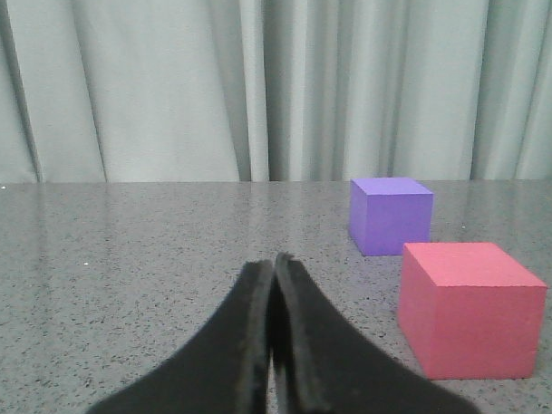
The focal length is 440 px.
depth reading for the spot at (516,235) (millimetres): 465
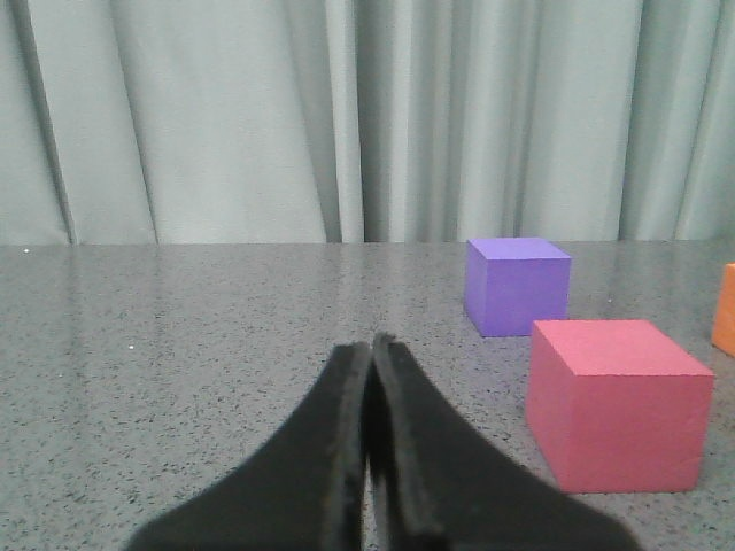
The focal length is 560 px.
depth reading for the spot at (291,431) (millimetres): 79
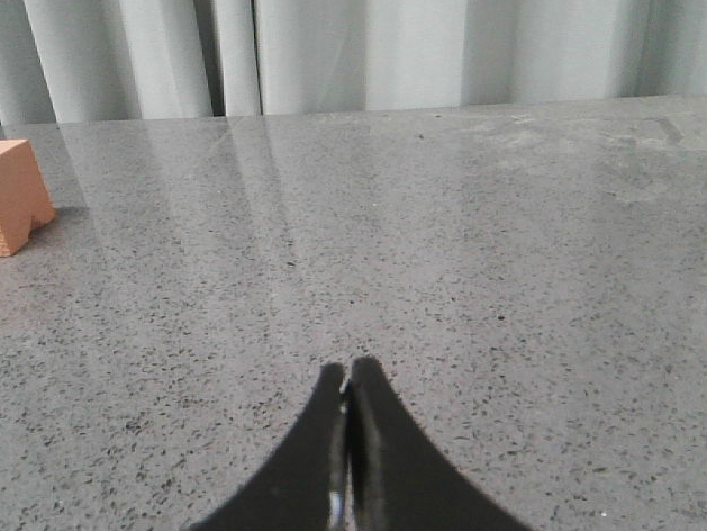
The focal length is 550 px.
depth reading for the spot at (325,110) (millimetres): 644
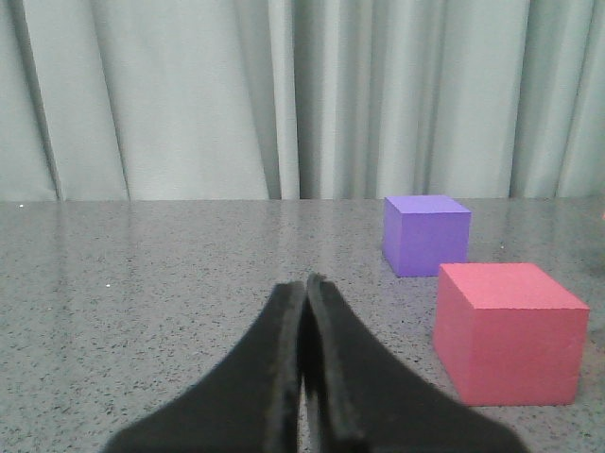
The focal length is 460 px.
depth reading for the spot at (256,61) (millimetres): 620
